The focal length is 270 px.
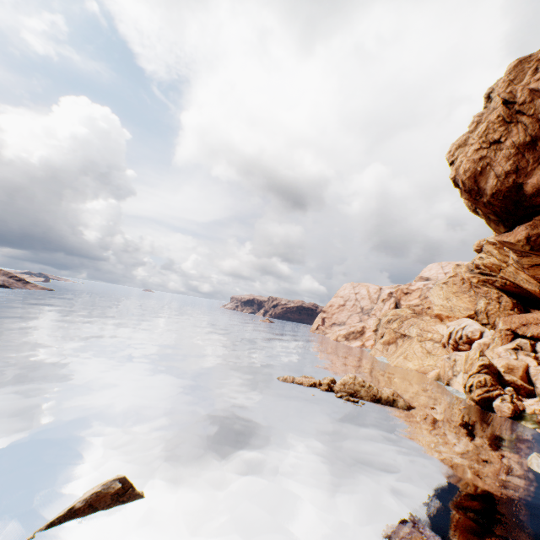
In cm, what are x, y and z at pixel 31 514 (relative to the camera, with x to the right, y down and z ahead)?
(-1006, 1030, 1139)

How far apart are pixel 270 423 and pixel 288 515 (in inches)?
401

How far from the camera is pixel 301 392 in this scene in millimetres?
33625

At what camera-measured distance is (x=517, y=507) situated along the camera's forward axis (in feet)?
56.6

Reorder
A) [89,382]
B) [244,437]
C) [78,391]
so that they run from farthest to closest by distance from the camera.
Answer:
[89,382] → [78,391] → [244,437]

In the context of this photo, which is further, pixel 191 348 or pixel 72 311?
pixel 72 311

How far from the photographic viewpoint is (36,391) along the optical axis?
74.5 feet

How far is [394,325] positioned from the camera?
259 feet

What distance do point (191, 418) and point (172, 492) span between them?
27.8 ft

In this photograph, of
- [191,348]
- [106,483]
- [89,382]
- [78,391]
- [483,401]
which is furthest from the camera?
[191,348]

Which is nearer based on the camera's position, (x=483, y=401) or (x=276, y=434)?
(x=276, y=434)

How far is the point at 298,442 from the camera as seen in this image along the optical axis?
21062 millimetres

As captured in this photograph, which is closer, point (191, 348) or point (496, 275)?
point (191, 348)

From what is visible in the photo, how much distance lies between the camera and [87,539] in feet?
35.1

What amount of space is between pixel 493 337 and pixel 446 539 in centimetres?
4679

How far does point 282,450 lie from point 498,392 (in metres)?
36.5

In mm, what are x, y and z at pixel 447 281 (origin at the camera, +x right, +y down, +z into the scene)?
(48431, 3106, 73625)

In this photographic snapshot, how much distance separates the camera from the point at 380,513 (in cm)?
1470

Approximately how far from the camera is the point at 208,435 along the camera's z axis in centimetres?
1997

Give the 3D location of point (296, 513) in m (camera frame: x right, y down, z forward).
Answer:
(1.36, 12.45, 13.80)

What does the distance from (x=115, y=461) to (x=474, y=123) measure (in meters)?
40.2

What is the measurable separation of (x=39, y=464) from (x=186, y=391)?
46.3 feet

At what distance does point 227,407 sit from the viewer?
25.5 metres
